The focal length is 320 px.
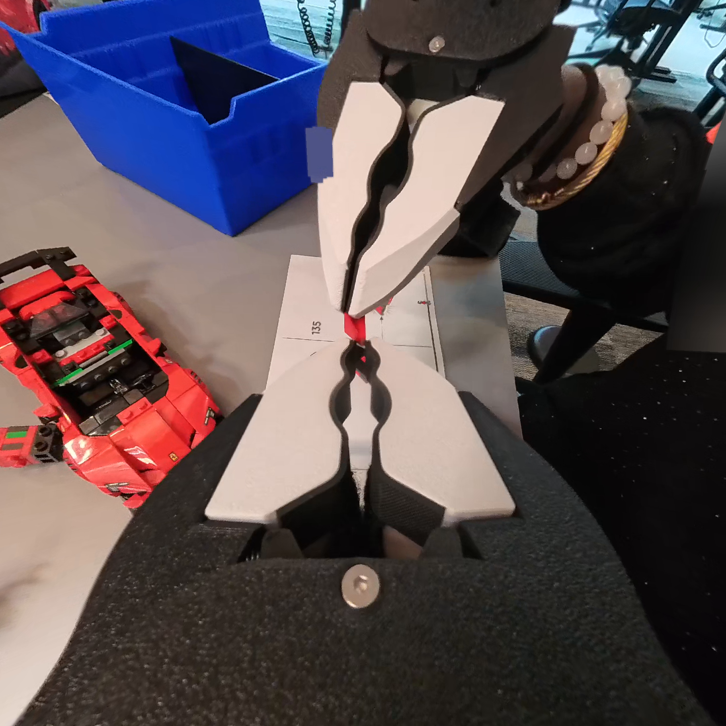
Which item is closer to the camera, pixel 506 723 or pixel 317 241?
pixel 506 723

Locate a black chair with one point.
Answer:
(559, 279)

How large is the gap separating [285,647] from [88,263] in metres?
0.328

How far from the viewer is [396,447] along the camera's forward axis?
7.8 centimetres

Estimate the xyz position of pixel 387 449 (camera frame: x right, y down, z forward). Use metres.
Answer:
(0.006, 0.021, 0.078)

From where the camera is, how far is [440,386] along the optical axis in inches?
3.84

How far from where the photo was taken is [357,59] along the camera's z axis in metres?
0.131

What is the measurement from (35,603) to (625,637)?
227 millimetres

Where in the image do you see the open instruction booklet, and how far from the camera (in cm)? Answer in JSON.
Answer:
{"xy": [306, 311], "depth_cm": 25.6}

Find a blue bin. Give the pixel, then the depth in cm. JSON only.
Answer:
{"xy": [165, 125], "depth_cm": 22.3}

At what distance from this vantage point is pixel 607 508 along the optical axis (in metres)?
0.199

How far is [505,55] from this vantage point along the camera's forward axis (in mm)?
113

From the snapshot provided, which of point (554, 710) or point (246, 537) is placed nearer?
point (554, 710)

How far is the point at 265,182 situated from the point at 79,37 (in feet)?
0.672

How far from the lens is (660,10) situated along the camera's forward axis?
7.440 ft

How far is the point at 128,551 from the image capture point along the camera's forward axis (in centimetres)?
5.8

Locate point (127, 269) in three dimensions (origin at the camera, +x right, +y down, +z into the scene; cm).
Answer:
(-19.3, -7.6, 26.2)

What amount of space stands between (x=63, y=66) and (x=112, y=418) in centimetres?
26.8

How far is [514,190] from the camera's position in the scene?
21.3 cm

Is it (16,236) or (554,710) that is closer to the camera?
(554,710)

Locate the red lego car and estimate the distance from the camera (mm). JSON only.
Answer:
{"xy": [82, 373], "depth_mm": 188}
